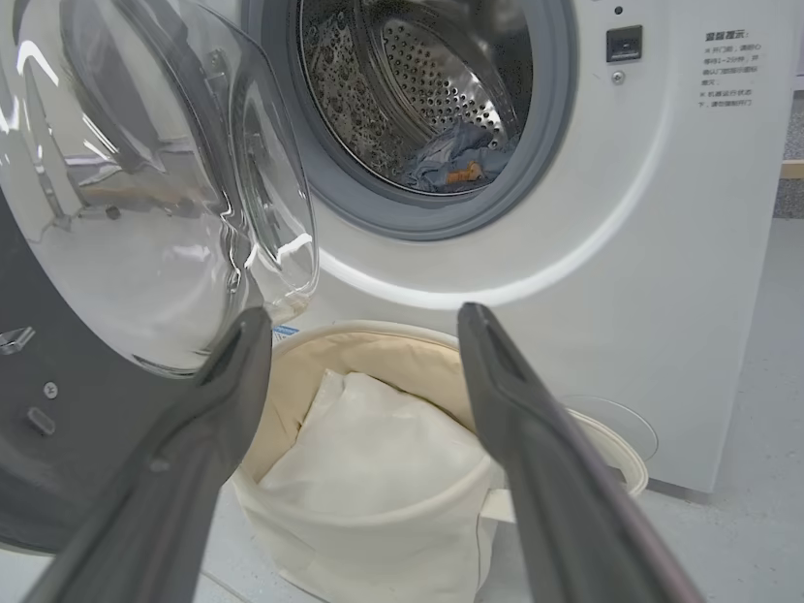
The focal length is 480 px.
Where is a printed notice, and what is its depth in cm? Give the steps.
Location: (734, 56)
Endpoints: (729, 109), (734, 29)
Span in the image = sqrt((734 - 729)**2 + (109 - 29)**2) = 80 px
Actual span ~ 4.8 cm
Depth = focal length * actual span / span in the image = 480 * 4.8 / 80 = 28.8 cm
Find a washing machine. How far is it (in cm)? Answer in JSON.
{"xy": [502, 68], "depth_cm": 74.9}
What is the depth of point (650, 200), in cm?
35.8
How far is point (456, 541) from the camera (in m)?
0.382
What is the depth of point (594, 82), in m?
0.353
